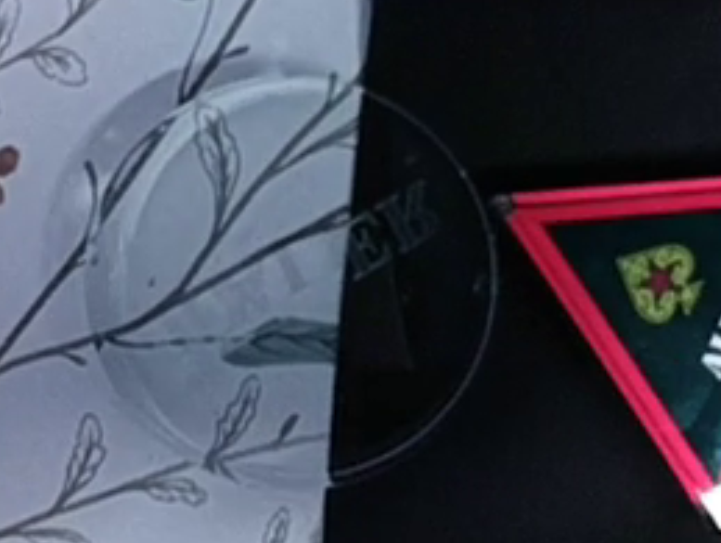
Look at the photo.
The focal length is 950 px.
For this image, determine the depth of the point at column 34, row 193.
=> 139 millimeters.
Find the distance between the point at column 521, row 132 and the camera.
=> 140 millimeters.
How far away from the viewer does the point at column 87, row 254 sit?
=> 141 millimeters.
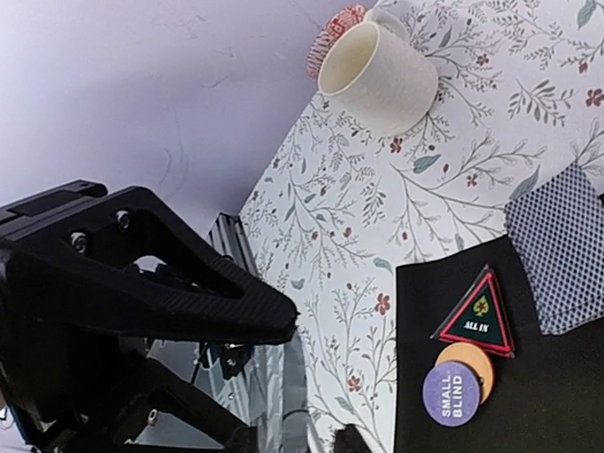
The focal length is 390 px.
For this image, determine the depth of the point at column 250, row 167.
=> 694 millimeters.
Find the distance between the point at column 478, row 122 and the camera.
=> 314 millimeters.
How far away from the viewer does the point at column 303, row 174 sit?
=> 528 millimeters.
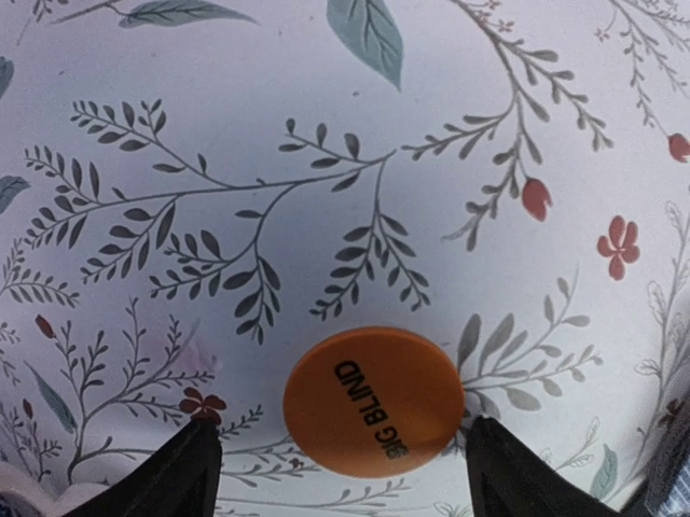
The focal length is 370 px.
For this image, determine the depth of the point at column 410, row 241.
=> 84 millimeters.
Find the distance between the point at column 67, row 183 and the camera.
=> 86 millimeters.
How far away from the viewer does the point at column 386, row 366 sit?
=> 87 millimeters.
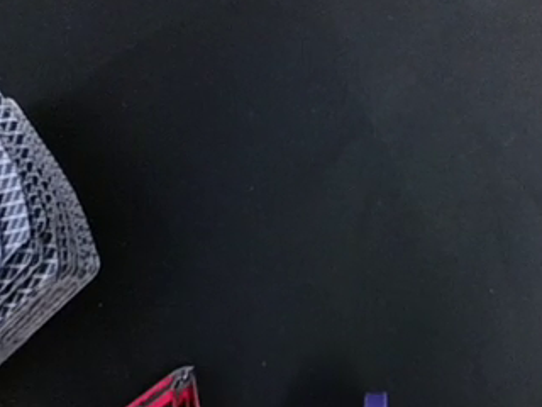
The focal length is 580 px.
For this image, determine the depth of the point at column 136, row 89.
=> 144 millimeters.
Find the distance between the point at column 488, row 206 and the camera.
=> 116 millimeters.
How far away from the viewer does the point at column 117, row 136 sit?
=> 145 millimeters.
